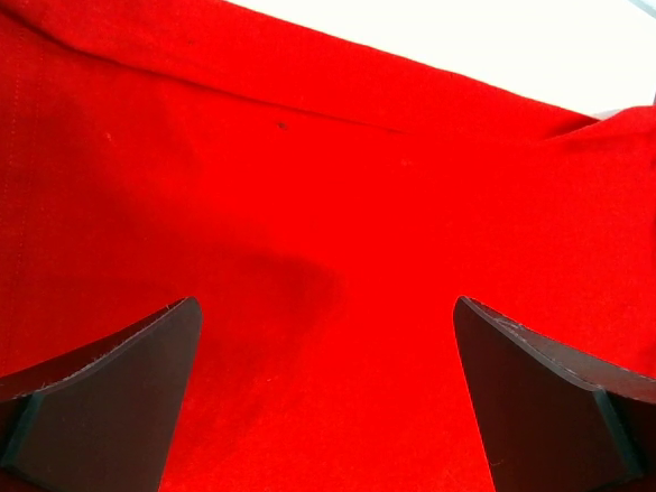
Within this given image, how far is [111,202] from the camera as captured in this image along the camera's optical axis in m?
0.161

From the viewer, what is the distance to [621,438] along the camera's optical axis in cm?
6.3

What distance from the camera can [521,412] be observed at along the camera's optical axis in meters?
0.097

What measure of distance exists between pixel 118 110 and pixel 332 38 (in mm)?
101

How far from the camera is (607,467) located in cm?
6.7

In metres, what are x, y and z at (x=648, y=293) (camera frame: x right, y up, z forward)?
(0.215, -0.031, 0.289)

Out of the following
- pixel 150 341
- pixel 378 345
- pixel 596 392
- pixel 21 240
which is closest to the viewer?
pixel 596 392

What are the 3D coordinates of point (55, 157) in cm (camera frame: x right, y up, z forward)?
(-9.6, 3.1, 15.5)

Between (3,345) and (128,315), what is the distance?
0.127 ft

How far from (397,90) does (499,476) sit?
0.175 metres

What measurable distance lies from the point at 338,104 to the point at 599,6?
0.729 feet

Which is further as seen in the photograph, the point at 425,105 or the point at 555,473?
the point at 425,105

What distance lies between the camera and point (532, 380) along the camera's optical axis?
0.302 feet

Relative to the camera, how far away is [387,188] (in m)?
0.213

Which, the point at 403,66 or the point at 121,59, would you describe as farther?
the point at 403,66

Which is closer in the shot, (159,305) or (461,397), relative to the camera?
(159,305)

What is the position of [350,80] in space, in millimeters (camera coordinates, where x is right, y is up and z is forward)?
(11, 78, 208)

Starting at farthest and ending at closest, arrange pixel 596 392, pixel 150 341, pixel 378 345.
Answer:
pixel 378 345 > pixel 150 341 > pixel 596 392

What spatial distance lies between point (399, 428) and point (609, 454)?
0.146 m

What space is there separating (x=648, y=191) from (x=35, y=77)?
13.96 inches

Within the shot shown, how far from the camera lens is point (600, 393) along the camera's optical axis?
0.070 m

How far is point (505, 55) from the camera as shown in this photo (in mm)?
254

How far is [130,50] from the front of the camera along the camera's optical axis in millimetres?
169
